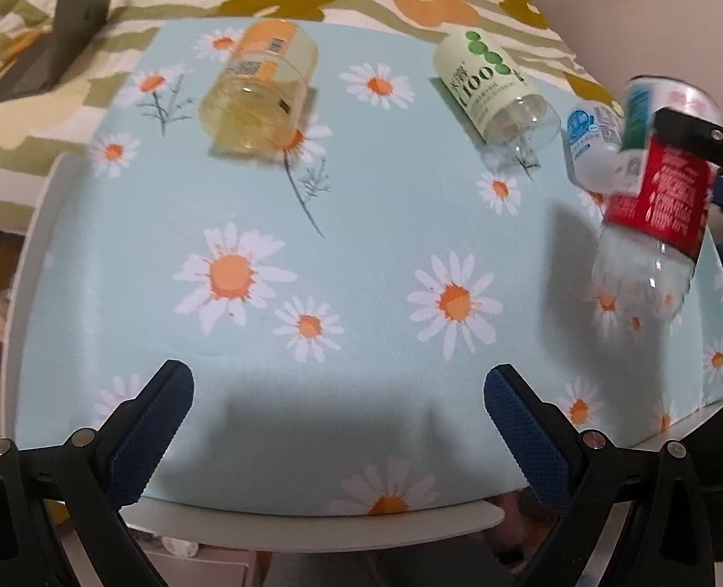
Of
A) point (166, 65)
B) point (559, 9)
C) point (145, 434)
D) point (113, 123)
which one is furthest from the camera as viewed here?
point (559, 9)

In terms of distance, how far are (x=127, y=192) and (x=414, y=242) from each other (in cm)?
19.0

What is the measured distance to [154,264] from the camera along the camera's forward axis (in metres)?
0.174

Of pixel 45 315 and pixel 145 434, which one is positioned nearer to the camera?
pixel 145 434

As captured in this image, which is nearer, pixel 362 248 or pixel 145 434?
pixel 145 434

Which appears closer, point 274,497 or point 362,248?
point 274,497

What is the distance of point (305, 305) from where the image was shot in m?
0.189

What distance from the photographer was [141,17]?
0.448m

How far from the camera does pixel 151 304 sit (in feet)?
0.553

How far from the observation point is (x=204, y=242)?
0.185 meters

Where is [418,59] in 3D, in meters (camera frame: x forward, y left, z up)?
(0.270, -0.057, 0.218)

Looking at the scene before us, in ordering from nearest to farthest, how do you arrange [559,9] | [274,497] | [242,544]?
[242,544]
[274,497]
[559,9]

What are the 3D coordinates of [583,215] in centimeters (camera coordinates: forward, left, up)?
(26.2, -20.3, 6.6)

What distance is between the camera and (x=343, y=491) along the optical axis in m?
0.165

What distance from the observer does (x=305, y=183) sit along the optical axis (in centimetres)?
20.9

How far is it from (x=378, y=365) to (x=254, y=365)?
6.7 centimetres

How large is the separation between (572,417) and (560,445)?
0.589ft

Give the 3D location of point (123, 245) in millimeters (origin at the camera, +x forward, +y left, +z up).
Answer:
(171, 142, 26)

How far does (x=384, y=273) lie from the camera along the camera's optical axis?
0.205 meters

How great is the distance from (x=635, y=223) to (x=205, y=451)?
0.244m

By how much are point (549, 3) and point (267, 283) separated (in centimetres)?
147.6

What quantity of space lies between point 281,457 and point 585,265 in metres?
0.265

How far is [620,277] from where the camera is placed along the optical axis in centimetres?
14.1
